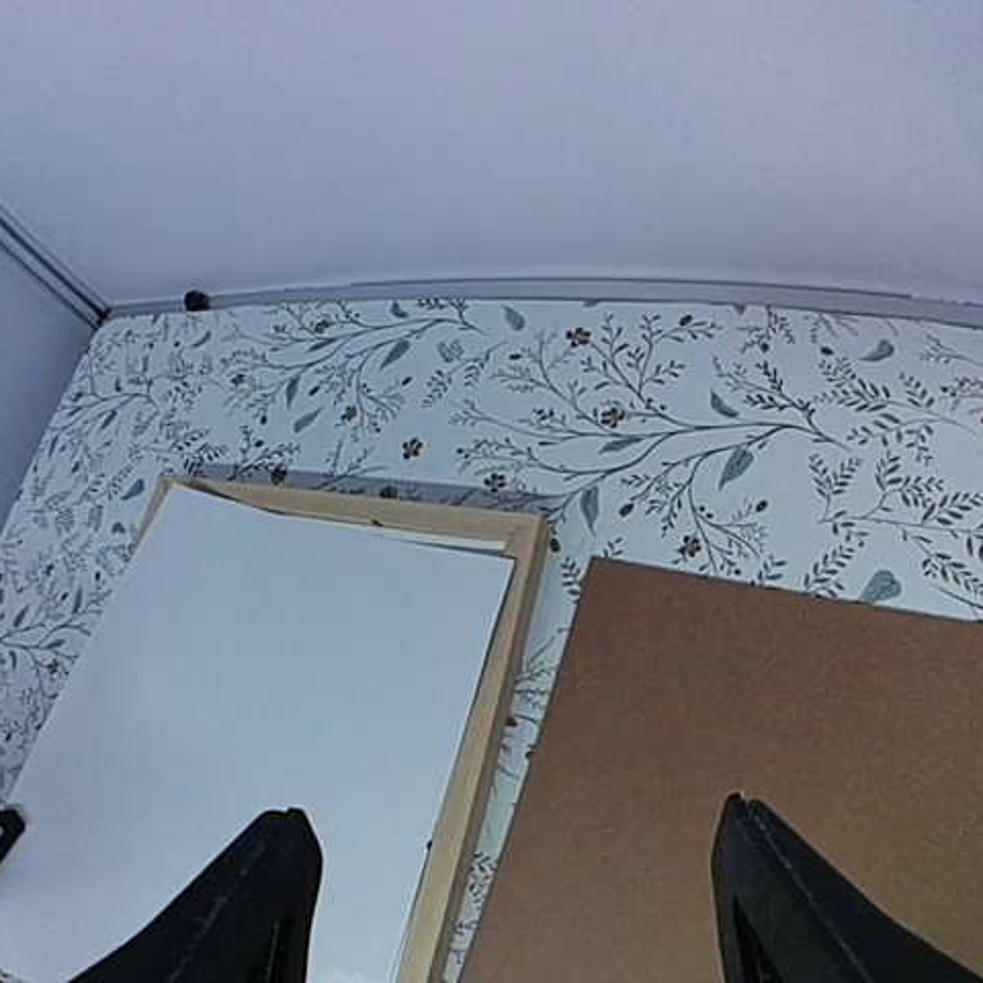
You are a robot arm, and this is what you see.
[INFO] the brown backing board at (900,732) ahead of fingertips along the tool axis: 6.8 in
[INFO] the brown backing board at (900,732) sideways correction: 8.5 in to the right
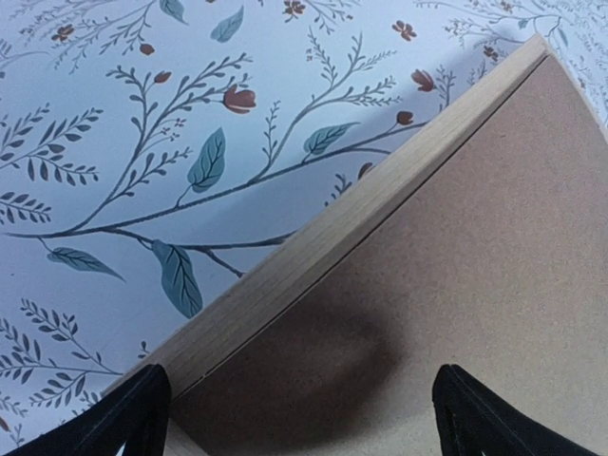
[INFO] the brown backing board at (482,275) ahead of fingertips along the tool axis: 1.5 in
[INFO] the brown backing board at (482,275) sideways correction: 3.0 in to the right
